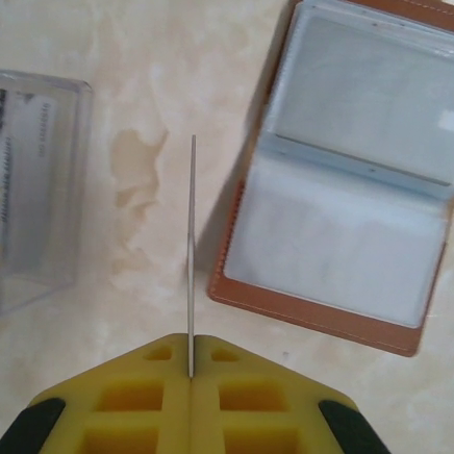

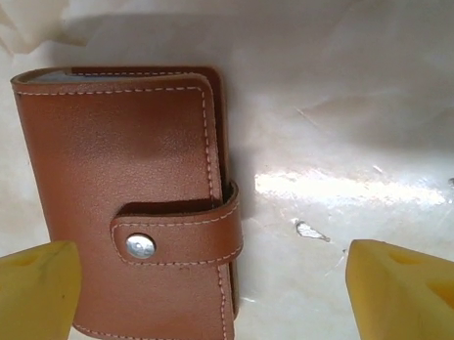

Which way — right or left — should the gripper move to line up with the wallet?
left
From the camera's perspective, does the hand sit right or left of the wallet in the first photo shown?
left
